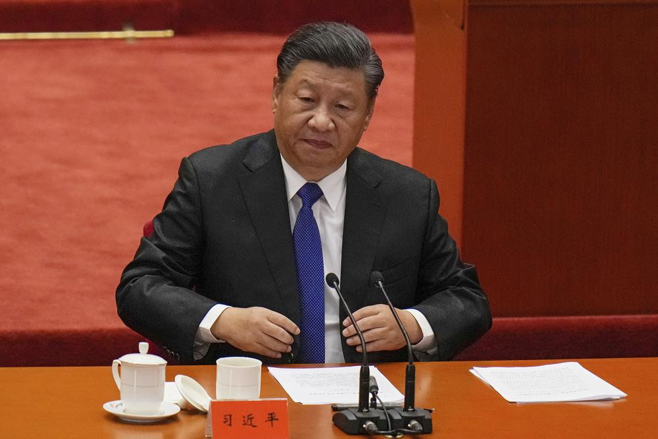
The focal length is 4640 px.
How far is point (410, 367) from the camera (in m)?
8.86
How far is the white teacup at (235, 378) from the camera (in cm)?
891.3
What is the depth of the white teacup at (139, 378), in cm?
885.5
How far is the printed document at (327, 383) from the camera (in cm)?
914.3
